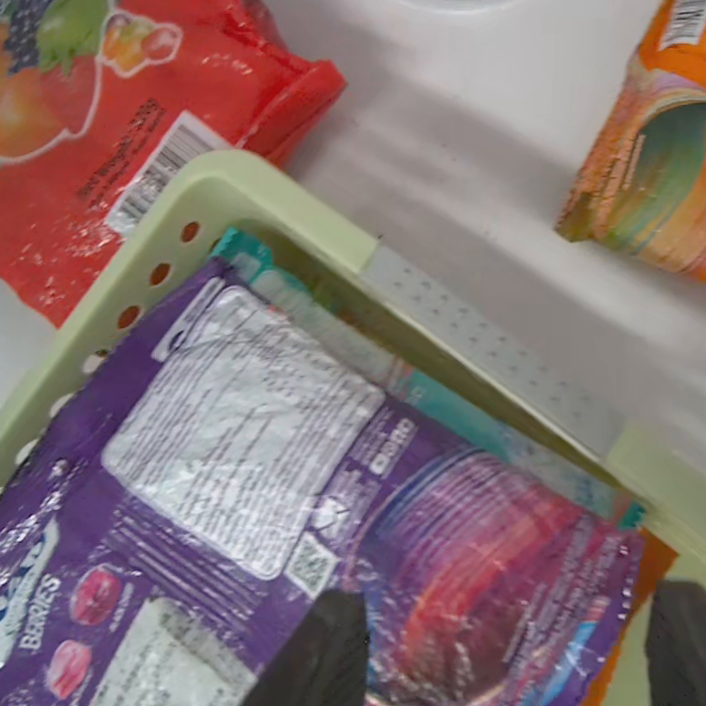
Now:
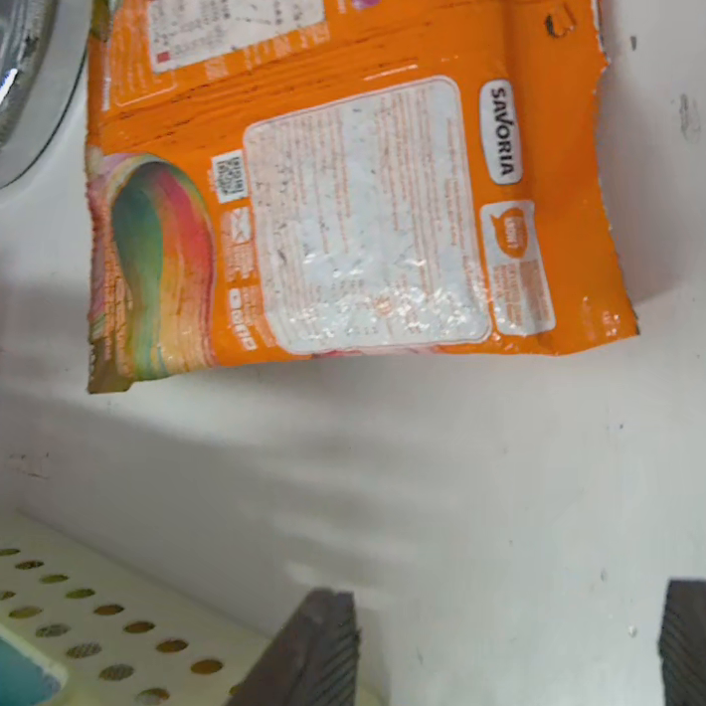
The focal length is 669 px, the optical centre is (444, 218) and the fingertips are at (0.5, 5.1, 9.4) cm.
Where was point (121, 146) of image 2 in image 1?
[695, 78]
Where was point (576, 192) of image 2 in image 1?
out of view
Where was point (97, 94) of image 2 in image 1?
[668, 19]
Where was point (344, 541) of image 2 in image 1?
out of view
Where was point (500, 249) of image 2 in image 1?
out of view
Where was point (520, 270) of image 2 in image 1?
out of view
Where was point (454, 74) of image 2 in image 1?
out of view
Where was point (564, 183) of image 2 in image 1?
out of view
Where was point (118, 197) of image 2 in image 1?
[670, 109]
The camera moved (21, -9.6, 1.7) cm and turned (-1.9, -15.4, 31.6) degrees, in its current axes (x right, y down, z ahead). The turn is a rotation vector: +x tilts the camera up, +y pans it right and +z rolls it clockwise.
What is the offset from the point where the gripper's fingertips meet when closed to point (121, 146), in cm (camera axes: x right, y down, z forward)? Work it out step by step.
In image 1: (695, 78)
Lens distortion: small
With the camera's turn undone = (695, 78) rotated by (1.9, 15.4, -31.6) degrees = (781, -144)
Disparity in x = 781 - 121 = 660 px
Pixels from centre = 781 - 444 = 337 px
Depth = (focal length · move right - pixels from centre · move ahead) / disparity = (669 · 21 - 337 · 1.7) / 660 = (14049 - 572.9) / 660 = 13476.1 / 660 = 20.4 cm
Right of the camera ≈ -9.9 cm
Down from the camera ≈ -2.0 cm
From the fingertips = (right, down, depth) - fingertips = (-9.9, -2.0, 20.4) - (0.5, 5.1, 9.4) = (-10.4, -7.1, 11.0) cm
Is that point where the fingertips would close? no
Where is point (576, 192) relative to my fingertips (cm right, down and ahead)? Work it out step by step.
In image 1: out of view, so can't triangulate
Depth by eye ≈ 15.4 cm
Right of the camera = (x - centre x) · depth / focal length = (576 - 444) · 15.4 / 669 = 3.0 cm
Down from the camera = (y - centre y) · depth / focal length = (192 - 218) · 15.4 / 669 = -0.6 cm
From the fingertips = (right, down, depth) - fingertips = (3.0, -0.6, 15.4) - (0.5, 5.1, 9.4) = (2.5, -5.7, 6.0) cm
Is that point where the fingertips would close? no
